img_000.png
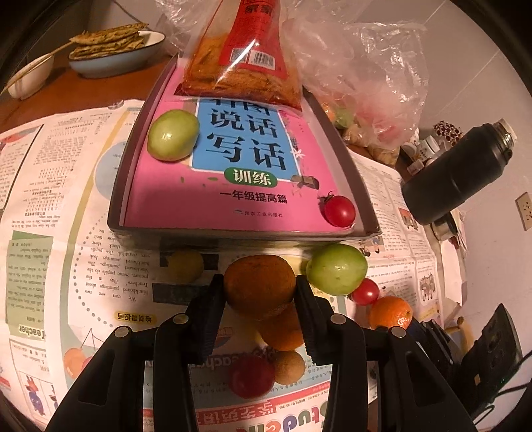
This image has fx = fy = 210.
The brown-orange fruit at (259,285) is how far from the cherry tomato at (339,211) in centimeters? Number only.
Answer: 11.7
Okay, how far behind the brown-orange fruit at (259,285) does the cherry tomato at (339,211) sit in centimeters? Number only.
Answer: 8.1
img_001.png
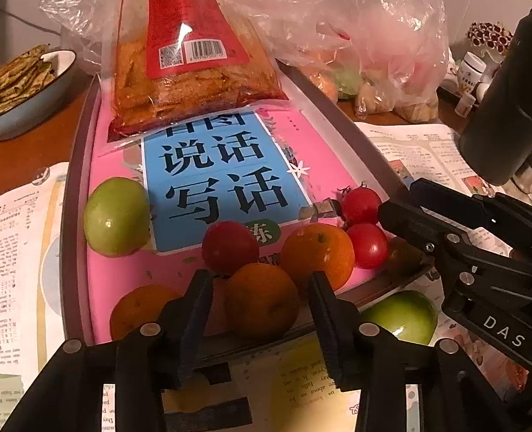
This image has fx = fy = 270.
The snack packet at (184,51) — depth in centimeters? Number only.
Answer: 19.5
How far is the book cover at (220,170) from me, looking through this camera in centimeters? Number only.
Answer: 20.4
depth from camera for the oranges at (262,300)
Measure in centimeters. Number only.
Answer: 11.0
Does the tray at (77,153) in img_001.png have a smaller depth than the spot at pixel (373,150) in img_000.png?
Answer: Yes
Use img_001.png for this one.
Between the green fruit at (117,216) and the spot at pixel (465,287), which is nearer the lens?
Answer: spot at pixel (465,287)
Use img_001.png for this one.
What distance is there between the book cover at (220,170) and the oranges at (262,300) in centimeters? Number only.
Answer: 12.2
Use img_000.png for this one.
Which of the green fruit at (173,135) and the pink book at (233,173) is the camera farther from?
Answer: pink book
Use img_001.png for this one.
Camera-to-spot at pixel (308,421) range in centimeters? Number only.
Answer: 12.0
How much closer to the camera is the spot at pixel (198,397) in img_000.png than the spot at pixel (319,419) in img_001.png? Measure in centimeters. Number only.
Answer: 2.3
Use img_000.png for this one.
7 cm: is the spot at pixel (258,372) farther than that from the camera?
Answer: Yes
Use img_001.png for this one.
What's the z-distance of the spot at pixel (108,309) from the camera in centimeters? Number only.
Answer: 13.2
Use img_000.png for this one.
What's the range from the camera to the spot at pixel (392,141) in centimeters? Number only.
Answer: 29.3
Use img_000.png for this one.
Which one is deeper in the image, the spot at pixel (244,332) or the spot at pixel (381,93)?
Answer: spot at pixel (381,93)
